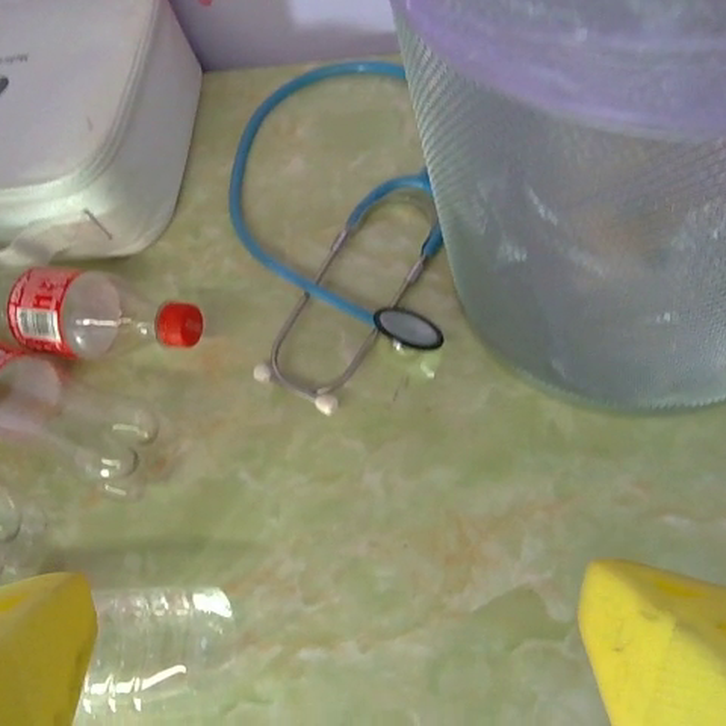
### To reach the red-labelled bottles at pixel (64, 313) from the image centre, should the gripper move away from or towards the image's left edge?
Towards.

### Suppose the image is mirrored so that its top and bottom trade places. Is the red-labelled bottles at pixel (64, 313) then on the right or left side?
Left.

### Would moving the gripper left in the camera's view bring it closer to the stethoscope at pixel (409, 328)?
No.

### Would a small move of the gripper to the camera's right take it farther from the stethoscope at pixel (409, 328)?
No.

